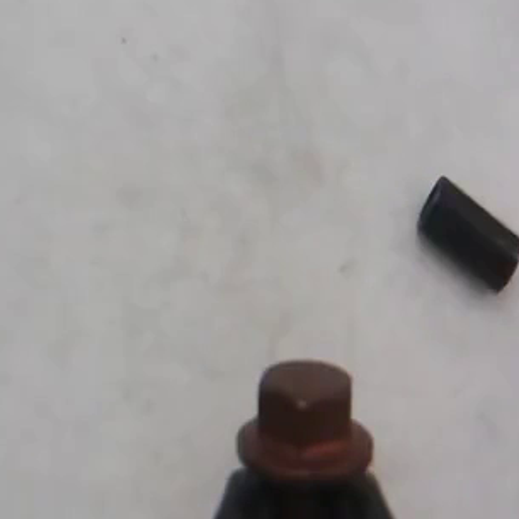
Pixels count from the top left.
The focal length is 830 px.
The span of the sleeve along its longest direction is 3cm.
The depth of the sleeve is 26cm.
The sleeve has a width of 2cm.
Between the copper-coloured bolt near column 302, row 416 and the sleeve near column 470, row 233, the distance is 17cm.
